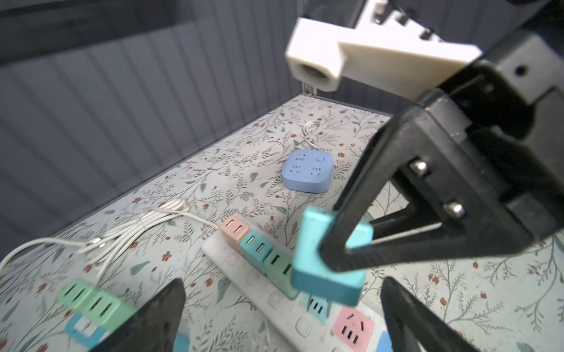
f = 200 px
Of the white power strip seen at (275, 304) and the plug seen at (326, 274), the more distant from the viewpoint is the white power strip.
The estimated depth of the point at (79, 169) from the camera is 437 millimetres.
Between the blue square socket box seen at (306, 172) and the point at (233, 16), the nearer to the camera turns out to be the blue square socket box seen at (306, 172).
